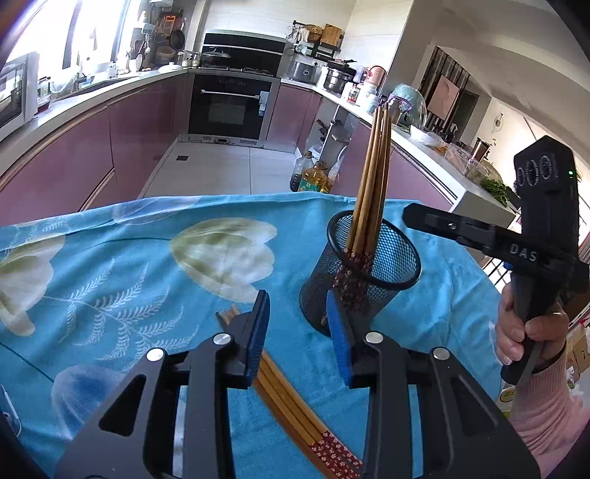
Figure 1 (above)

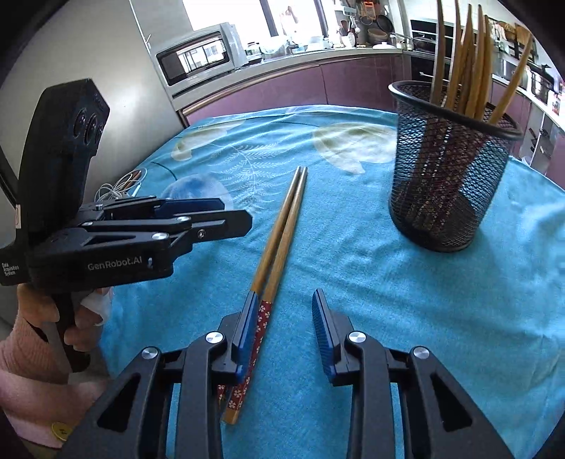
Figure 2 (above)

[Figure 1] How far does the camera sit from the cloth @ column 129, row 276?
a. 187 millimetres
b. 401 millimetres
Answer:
a
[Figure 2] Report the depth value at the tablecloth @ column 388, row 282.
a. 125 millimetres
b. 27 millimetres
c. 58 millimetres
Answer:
a
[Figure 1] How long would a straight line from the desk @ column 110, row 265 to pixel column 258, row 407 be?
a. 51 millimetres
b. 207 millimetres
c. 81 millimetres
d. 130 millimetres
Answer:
b
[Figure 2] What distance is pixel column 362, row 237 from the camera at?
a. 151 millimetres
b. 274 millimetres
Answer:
a
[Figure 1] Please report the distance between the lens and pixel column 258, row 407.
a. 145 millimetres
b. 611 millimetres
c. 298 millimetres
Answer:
a
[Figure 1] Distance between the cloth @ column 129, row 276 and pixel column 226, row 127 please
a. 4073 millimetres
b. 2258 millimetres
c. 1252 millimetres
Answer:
b
